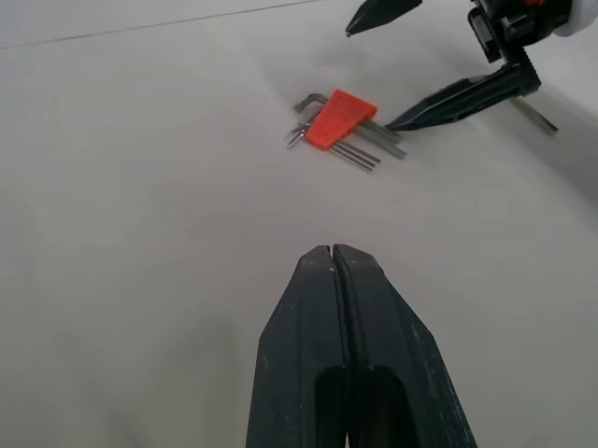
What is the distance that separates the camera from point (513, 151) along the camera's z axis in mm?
232

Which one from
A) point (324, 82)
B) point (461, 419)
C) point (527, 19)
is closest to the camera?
point (461, 419)

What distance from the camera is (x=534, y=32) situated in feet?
0.630

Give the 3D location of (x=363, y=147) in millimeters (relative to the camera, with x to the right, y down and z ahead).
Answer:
(39, -49, 223)

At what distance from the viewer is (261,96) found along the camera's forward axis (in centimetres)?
24.2

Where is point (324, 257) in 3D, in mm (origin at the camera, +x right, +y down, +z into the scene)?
(6, 7, 84)

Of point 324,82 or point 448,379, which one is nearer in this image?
point 448,379

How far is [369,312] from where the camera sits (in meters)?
0.067

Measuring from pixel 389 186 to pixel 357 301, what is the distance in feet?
0.487

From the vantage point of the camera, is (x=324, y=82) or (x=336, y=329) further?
(x=324, y=82)

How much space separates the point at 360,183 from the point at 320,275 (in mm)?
138

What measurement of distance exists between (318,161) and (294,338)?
0.162 meters

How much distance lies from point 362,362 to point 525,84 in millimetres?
199

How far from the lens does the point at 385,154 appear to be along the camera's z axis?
8.70 inches

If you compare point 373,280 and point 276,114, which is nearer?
point 373,280

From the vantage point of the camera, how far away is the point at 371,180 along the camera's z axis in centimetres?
20.8

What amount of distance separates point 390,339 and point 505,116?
248 mm

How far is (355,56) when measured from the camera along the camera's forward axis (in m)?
0.276

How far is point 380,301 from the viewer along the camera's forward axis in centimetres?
7.0

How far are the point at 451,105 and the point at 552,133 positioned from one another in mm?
96

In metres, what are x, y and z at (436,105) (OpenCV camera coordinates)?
(0.079, -0.071, 0.208)

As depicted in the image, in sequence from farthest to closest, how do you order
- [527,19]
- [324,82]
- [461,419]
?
1. [324,82]
2. [527,19]
3. [461,419]

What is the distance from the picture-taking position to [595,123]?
0.846ft
